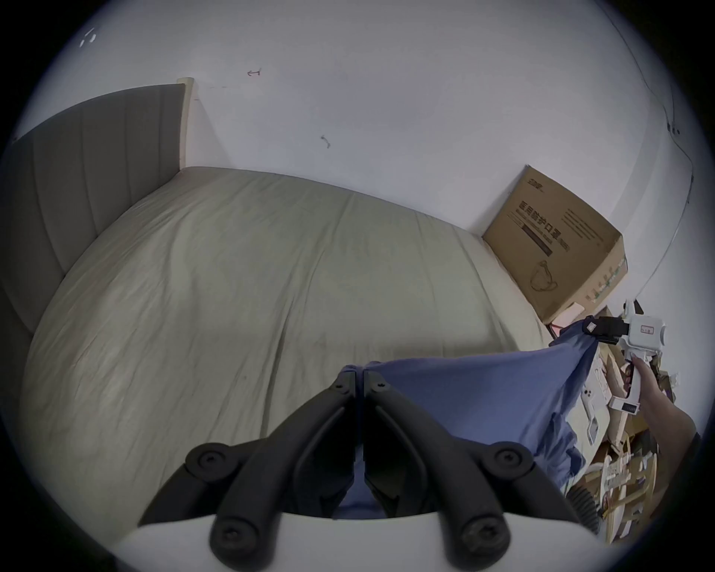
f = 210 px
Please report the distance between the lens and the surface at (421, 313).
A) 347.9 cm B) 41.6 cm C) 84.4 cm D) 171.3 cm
B

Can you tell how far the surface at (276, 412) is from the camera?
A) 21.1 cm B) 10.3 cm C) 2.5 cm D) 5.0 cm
A

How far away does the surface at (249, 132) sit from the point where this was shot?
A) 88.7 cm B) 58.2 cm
B

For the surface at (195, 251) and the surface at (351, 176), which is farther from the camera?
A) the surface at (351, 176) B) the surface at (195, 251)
A

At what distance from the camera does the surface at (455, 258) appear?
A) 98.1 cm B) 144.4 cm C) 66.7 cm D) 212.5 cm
C

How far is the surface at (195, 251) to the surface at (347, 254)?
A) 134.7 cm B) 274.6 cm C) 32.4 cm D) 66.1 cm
C

